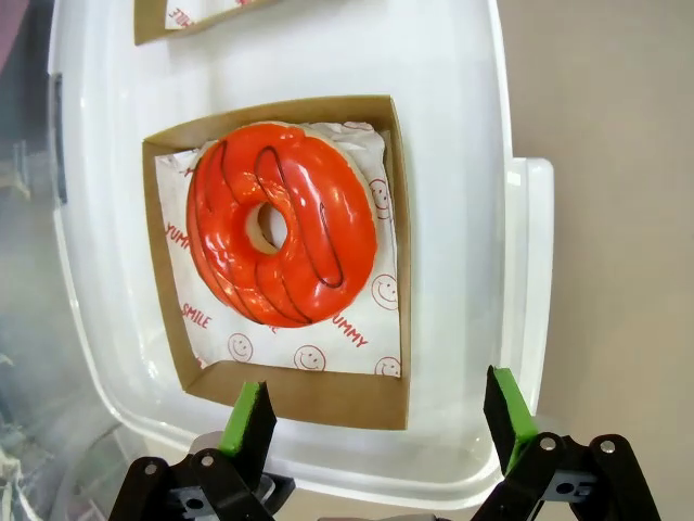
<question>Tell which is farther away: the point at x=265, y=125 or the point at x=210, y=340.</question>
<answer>The point at x=210, y=340</answer>
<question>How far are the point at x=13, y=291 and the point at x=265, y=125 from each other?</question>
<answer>210 millimetres</answer>
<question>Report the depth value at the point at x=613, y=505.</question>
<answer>62 millimetres</answer>
